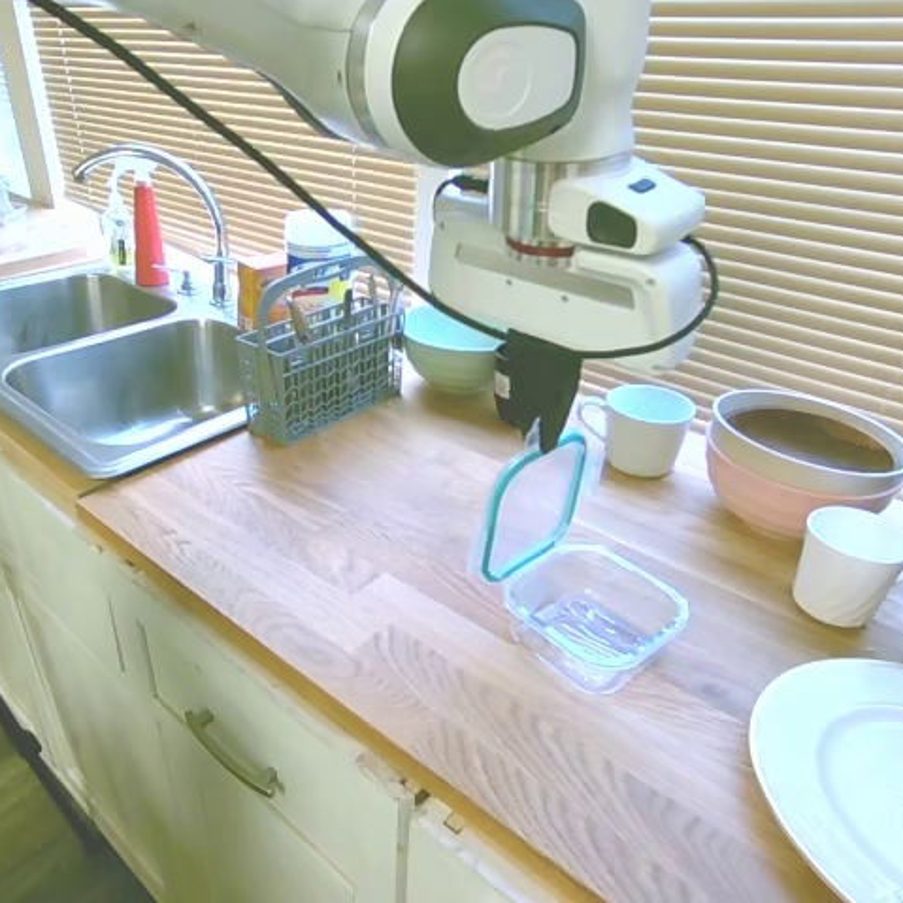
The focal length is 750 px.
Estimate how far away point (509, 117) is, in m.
0.368
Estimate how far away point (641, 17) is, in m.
0.394
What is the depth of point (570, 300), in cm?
48.1
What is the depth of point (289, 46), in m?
0.426
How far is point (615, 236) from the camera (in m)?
0.421
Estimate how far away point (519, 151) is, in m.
0.442
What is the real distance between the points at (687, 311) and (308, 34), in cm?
26.7
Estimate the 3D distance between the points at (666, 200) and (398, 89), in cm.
16.6
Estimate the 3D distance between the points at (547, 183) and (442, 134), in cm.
9.2
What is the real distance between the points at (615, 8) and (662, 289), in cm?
14.6
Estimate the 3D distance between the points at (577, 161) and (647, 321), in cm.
10.2
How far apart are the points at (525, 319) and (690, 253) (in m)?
0.118
